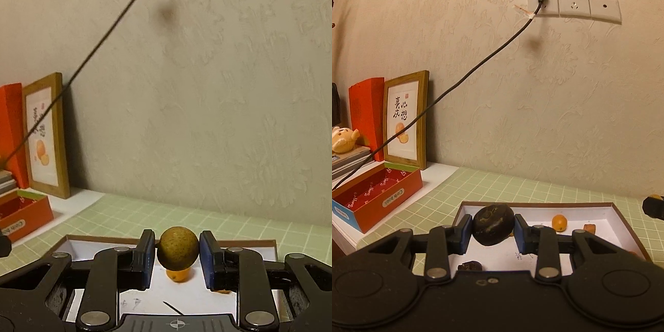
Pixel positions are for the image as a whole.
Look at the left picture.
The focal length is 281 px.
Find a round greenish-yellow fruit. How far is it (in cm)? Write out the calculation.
Pixel: (178, 247)
Endpoints: (177, 226), (177, 271)
Apparent size = 271 − 226 = 45 px
Physical size ≈ 2.1 cm
Distance = focal length × physical size ÷ apparent size = 281 × 2.1 ÷ 45 = 13.1 cm
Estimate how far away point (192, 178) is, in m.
0.574
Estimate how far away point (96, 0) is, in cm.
56.7
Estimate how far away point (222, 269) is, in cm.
9.4
